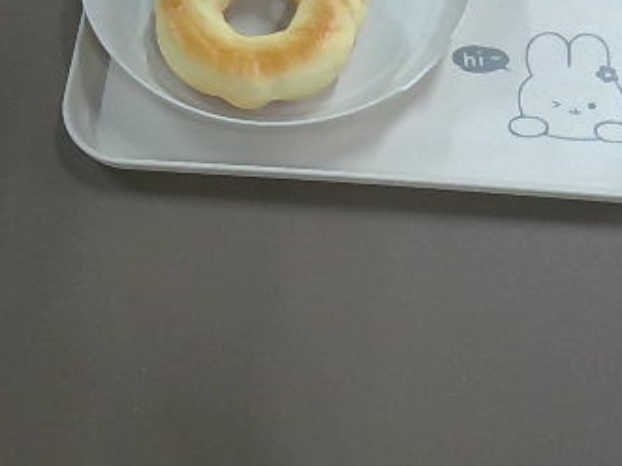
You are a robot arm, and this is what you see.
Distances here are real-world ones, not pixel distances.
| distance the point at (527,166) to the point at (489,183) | 2.6cm |
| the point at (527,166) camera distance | 42.4cm |
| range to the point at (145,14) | 45.8cm |
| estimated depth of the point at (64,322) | 39.6cm |
